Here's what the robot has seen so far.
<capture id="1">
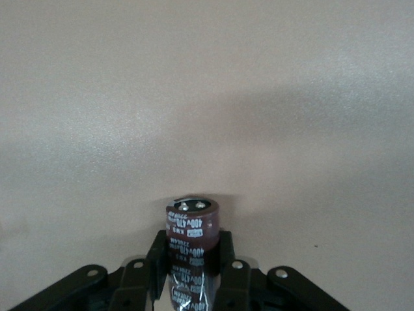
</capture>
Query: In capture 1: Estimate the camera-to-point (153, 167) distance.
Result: 16.1 cm
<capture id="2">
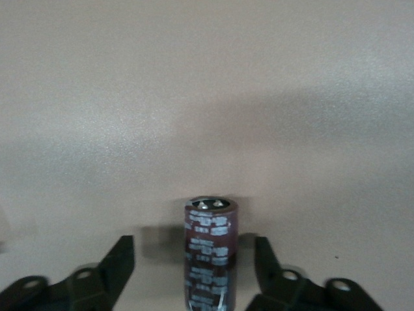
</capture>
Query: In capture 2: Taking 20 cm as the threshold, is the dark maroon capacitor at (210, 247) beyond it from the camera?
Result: no
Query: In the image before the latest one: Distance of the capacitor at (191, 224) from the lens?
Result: 12.8 cm
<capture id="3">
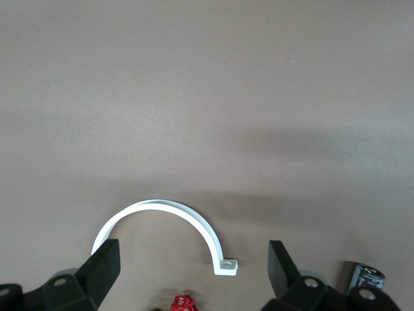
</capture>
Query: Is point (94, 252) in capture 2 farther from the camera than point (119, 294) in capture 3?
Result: no
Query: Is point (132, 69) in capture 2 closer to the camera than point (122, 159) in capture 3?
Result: yes
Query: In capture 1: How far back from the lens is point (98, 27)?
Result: 15.2 cm
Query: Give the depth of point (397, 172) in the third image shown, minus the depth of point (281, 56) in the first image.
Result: 14.7 cm
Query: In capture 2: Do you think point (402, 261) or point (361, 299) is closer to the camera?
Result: point (361, 299)
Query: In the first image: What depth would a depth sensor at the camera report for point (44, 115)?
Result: 16.2 cm
